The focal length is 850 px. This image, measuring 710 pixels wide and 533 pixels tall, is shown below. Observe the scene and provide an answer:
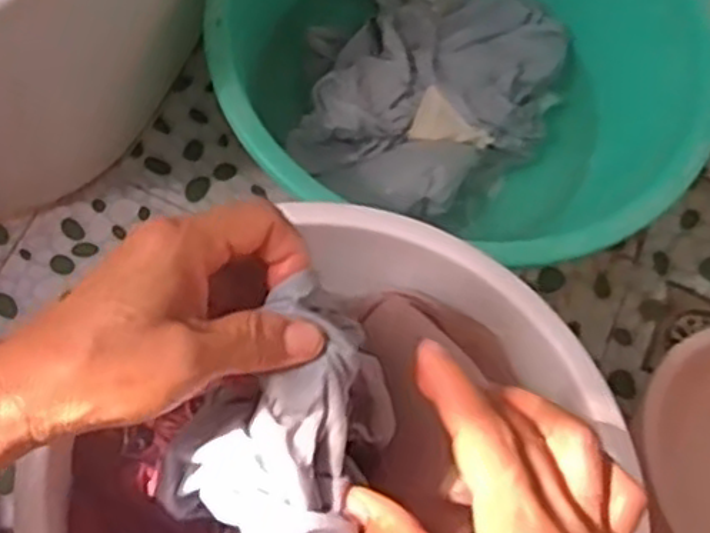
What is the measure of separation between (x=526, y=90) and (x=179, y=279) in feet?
2.13

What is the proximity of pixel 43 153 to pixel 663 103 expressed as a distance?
55.7 cm

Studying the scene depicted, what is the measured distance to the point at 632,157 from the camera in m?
0.84

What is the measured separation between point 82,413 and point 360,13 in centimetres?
71.3

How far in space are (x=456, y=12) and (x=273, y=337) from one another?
2.259ft

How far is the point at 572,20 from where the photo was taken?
0.93 metres

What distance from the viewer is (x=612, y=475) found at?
381mm

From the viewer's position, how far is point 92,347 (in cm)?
29.6

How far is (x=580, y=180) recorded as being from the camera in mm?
890

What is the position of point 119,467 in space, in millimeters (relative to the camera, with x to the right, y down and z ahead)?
(-139, 118, 487)

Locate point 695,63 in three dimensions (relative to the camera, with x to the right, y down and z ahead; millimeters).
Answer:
(280, -175, 789)

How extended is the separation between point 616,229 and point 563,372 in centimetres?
25.3

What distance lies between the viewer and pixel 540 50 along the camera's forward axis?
89.7cm

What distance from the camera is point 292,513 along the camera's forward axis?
0.35m

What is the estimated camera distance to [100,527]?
1.558ft

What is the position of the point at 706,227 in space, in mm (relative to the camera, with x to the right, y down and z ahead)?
(343, -42, 951)

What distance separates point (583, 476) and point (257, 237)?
6.32 inches

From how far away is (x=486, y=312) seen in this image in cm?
54.3
